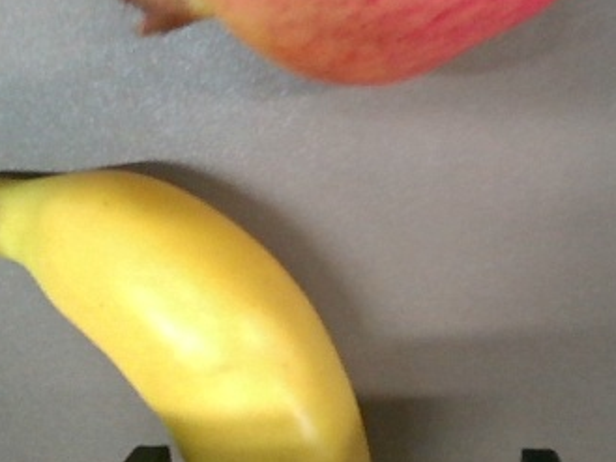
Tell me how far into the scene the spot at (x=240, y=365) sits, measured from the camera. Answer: 14.4 cm from the camera.
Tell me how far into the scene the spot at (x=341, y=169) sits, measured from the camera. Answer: 16.6 cm from the camera.
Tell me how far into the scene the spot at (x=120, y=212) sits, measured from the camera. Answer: 15.0 cm from the camera.
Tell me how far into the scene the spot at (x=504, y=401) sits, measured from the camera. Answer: 17.2 cm from the camera.
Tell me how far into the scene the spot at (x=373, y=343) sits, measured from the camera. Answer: 17.4 cm from the camera.
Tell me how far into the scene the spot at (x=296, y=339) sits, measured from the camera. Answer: 14.7 cm from the camera.
